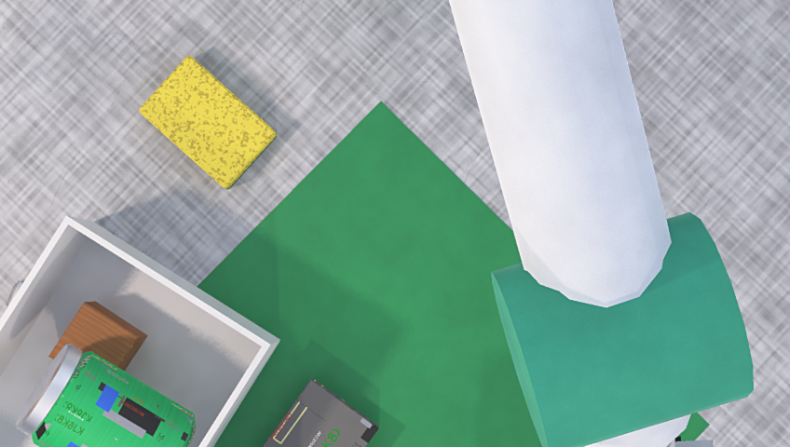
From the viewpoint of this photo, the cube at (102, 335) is 1.40 m away.
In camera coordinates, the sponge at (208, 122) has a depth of 1.44 m.
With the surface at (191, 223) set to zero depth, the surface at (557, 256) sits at -0.61 m.
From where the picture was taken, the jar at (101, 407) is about 1.32 m away.
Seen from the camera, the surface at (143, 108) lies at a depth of 1.44 m.
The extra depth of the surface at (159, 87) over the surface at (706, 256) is 0.58 m.
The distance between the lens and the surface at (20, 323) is 1.40 m.
